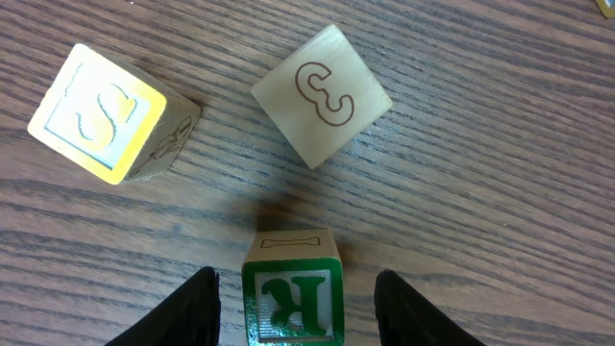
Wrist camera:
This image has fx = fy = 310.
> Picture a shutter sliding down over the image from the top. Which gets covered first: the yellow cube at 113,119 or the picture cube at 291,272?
The yellow cube.
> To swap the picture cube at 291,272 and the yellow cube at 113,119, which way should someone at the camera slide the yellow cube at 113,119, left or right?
Right.
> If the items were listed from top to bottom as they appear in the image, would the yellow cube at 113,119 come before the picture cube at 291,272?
Yes.
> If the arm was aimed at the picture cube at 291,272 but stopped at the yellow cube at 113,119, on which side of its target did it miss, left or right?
Left.
